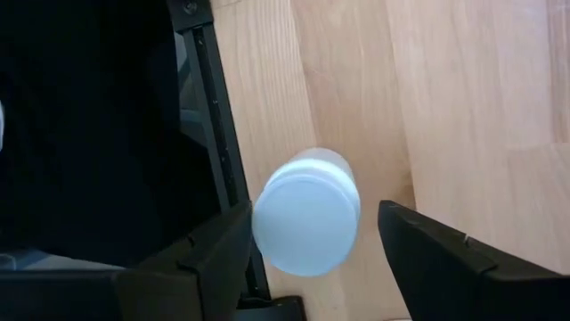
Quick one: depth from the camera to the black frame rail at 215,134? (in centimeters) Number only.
15.7
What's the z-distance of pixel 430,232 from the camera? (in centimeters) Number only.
7.6
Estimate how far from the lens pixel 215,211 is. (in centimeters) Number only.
16.3
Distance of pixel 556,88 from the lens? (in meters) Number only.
0.132
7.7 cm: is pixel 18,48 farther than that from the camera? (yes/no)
Yes
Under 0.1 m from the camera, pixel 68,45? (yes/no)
No
